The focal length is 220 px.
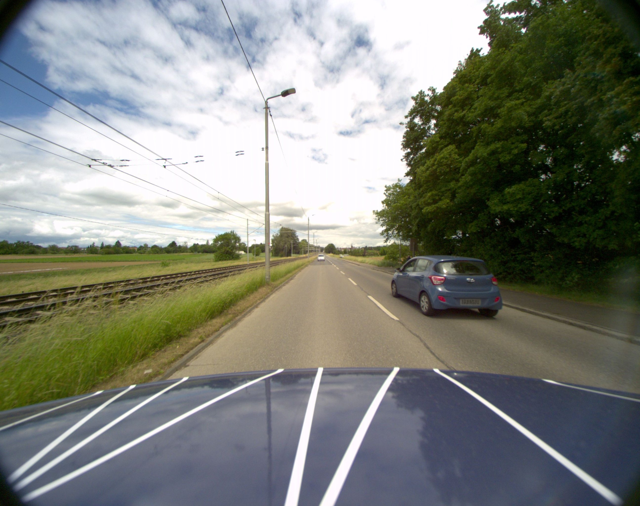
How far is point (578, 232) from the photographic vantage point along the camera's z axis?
7315mm

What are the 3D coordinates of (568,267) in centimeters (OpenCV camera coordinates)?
(979, 49, 889)

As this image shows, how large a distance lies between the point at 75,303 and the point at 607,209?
18.3m

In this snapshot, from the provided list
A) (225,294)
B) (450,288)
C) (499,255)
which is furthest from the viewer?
(499,255)

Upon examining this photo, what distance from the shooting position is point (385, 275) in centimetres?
1706

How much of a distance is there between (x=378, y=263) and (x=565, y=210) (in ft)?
75.7

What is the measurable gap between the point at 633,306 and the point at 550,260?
2866 mm

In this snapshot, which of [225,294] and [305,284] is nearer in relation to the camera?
[225,294]

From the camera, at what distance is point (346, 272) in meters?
19.4

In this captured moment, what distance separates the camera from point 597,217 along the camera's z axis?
707 centimetres

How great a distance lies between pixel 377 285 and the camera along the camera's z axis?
1189cm

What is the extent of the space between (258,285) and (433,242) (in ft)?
53.2

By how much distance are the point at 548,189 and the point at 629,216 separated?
207cm

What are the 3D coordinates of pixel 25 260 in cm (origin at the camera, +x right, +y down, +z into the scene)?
(-9560, 163, 7261)

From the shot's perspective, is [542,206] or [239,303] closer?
[239,303]

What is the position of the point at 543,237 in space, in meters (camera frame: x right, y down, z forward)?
(9.62, -0.78, 9.76)

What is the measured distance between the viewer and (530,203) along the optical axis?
26.4 ft

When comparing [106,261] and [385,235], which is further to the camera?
[106,261]

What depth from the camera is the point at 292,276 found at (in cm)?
1641

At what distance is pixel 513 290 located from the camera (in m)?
3.91

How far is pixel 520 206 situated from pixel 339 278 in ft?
32.4

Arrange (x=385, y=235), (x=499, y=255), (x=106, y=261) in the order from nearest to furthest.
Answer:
1. (x=499, y=255)
2. (x=385, y=235)
3. (x=106, y=261)

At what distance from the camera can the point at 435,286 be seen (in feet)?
16.4
